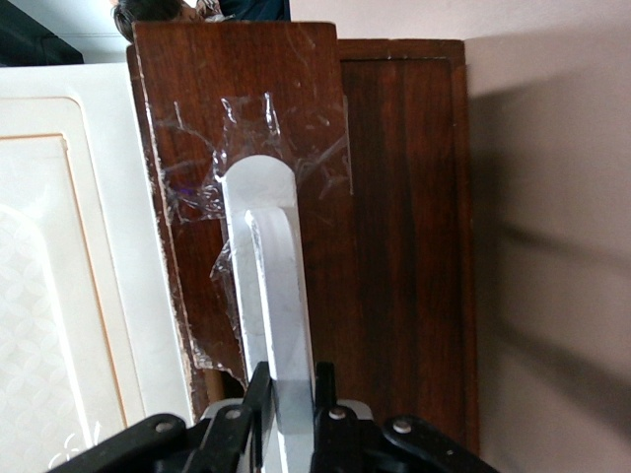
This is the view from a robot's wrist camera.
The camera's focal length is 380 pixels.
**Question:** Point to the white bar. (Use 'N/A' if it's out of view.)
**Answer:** (277,306)

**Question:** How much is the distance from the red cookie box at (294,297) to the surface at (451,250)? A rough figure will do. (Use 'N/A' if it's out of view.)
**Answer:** N/A

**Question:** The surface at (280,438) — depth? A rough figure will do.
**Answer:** 14 cm

